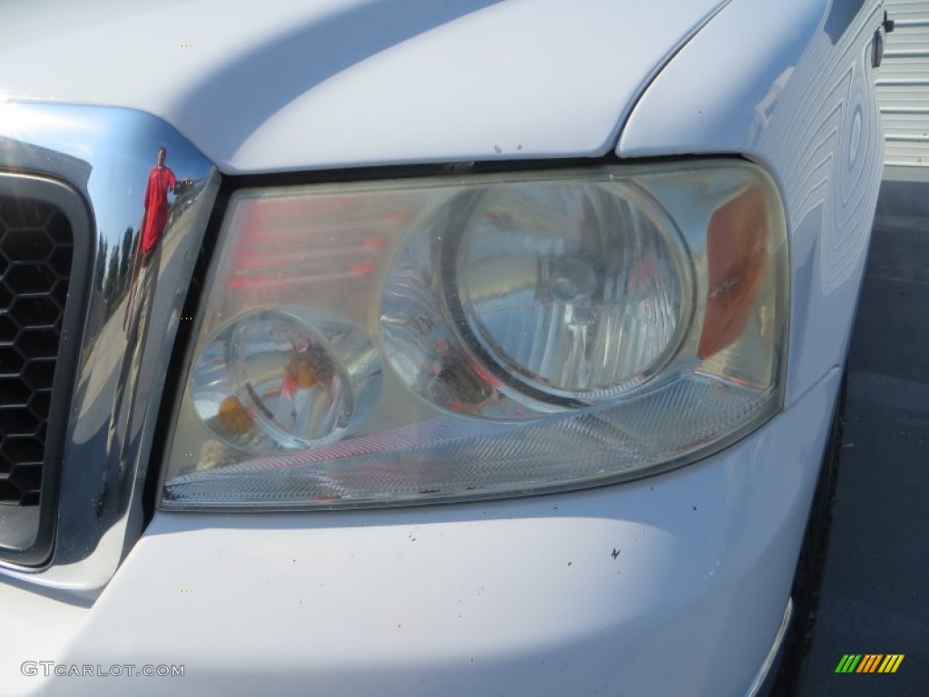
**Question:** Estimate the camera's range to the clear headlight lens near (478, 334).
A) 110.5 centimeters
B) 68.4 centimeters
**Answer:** A)

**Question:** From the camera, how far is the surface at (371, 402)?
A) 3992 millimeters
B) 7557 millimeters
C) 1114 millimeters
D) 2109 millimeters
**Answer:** C)

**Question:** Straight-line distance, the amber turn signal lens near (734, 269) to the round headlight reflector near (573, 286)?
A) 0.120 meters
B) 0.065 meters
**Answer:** A)

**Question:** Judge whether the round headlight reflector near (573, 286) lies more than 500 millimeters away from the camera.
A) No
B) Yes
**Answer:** B)

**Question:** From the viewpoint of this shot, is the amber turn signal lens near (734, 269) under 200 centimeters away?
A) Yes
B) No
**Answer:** A)

